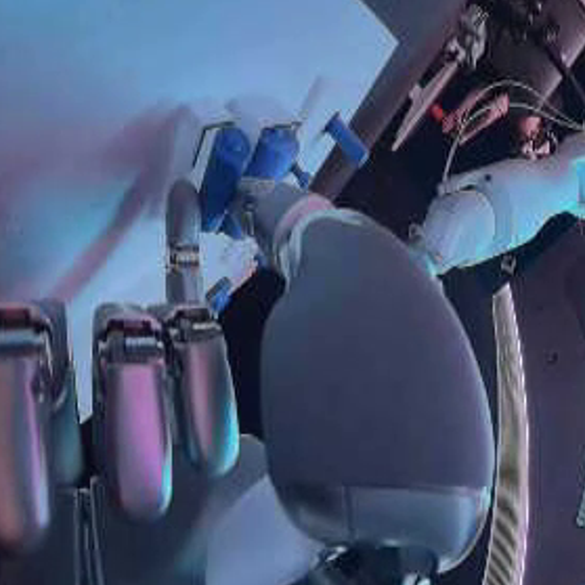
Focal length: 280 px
distance camera to the point at (193, 124):
4 inches
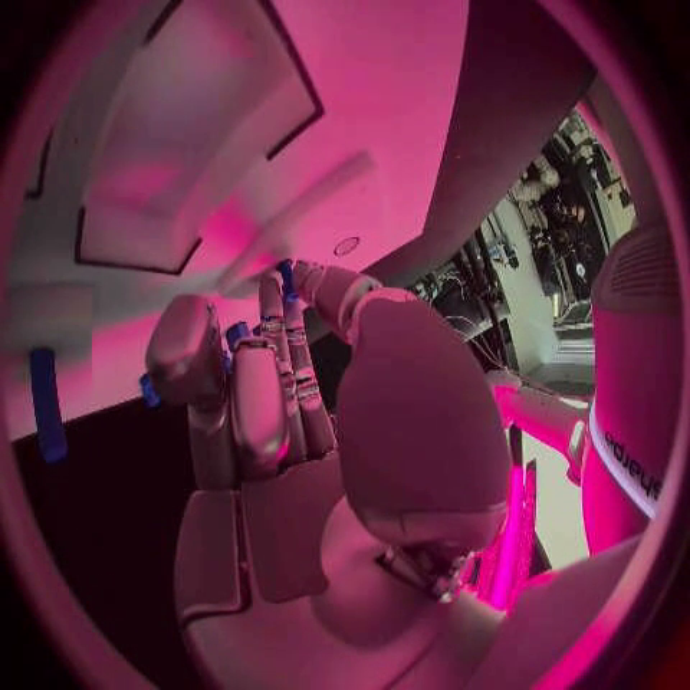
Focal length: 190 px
distance camera to the point at (250, 319):
7 inches
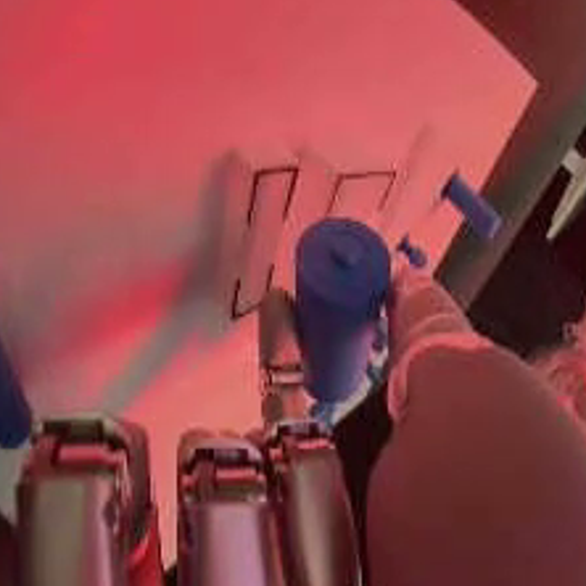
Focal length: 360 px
distance camera to the point at (302, 14):
4 inches
